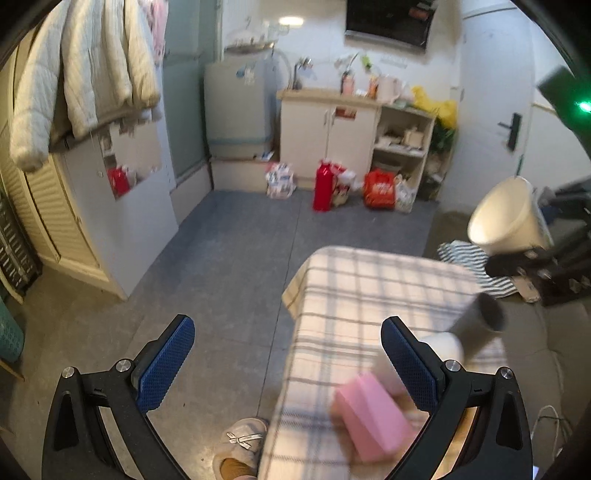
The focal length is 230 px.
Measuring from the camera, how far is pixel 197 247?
4.139 ft

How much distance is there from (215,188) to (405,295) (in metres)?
1.810

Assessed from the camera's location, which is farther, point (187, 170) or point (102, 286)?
point (187, 170)

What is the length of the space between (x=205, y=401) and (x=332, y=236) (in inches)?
44.08

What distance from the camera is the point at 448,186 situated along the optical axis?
63.38 inches

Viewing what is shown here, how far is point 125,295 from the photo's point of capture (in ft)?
3.013

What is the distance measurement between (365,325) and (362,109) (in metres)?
1.591

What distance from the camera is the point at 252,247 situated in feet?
4.169

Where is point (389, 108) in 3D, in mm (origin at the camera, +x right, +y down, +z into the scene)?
(850, -1185, 1460)

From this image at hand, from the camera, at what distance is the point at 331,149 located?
1.585m

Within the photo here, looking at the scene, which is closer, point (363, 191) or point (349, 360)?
point (349, 360)

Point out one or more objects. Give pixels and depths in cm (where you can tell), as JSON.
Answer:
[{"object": "plaid table", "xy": [369, 281], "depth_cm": 39.3}, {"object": "pink block", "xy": [372, 414], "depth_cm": 17.5}, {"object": "grey tube", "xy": [480, 325]}, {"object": "white cup", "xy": [443, 347], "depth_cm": 21.4}]

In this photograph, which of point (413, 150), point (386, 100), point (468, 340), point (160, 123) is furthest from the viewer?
point (413, 150)

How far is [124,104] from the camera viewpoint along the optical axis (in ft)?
1.699

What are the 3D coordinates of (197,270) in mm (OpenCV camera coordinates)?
(-468, 95, 1116)

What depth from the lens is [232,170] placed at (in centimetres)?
170.9

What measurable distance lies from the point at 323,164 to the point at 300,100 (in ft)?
1.769

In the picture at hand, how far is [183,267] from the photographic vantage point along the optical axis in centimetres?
112.7
